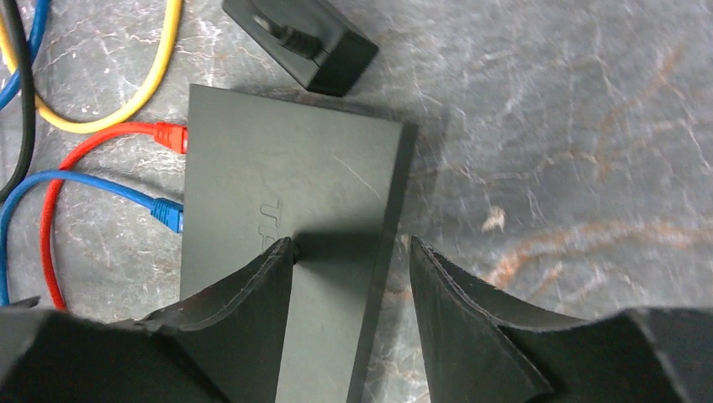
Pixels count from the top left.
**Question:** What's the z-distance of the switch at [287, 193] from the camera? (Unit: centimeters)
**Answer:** 14.8 cm

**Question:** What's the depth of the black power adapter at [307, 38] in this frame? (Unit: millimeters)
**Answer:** 114 mm

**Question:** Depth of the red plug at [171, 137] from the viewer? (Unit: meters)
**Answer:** 0.180 m

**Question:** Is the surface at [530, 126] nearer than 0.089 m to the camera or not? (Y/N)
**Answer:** N

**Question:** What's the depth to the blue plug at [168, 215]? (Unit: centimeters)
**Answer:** 19.0 cm

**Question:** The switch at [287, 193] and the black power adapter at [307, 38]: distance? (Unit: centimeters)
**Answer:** 6.1 cm

